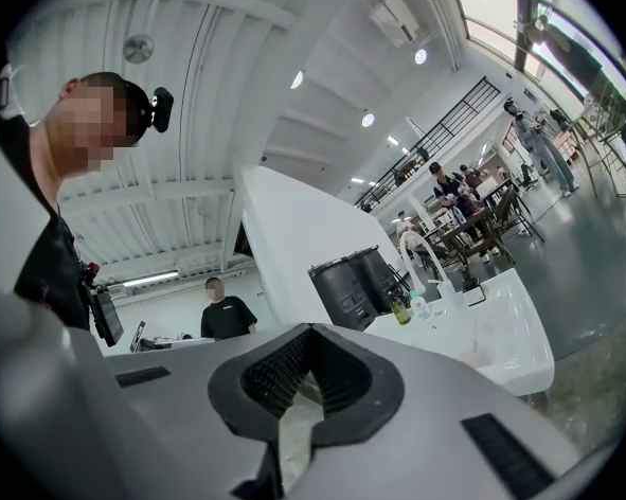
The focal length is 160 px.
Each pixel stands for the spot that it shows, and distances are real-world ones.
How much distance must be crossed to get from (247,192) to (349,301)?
150.0 cm

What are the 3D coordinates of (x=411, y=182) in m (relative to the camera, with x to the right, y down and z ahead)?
(3.129, -2.111, 4.370)

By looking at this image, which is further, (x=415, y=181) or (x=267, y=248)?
(x=415, y=181)

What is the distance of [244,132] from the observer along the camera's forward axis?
1304 millimetres

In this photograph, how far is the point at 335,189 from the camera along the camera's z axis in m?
6.089

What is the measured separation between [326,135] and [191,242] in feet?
15.801

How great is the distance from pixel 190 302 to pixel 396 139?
7750 mm

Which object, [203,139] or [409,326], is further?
[203,139]

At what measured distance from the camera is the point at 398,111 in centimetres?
353.5

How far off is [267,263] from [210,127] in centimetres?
147.0

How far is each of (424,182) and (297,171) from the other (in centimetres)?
418.8

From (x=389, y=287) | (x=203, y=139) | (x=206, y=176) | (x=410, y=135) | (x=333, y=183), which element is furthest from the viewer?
(x=333, y=183)

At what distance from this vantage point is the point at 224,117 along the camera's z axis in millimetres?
1145

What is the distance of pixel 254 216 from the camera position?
1384 millimetres

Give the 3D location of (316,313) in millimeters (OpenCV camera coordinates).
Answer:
(26, 494, 1207)

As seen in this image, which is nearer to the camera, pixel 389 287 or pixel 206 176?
pixel 206 176

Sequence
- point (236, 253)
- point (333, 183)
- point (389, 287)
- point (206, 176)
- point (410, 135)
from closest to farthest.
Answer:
point (206, 176)
point (389, 287)
point (236, 253)
point (410, 135)
point (333, 183)

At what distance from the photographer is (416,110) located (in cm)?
330.6

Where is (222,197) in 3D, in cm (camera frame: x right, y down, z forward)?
(-133.5, -77.3, 211.2)

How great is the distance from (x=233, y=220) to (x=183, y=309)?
287.4 centimetres

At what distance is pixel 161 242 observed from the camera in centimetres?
213.1

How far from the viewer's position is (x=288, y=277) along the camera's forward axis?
123.2cm

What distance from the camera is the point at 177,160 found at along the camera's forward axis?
1256 mm
